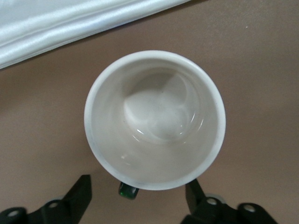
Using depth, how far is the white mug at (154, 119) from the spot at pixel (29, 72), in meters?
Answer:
0.162 meters
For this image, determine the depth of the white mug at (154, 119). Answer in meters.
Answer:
0.193 meters
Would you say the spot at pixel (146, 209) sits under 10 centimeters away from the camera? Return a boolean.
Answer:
False
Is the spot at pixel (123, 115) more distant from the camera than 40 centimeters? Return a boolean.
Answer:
False
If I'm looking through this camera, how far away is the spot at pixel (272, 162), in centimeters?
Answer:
19.7 centimeters
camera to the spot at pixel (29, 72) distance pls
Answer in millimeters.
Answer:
217 millimeters
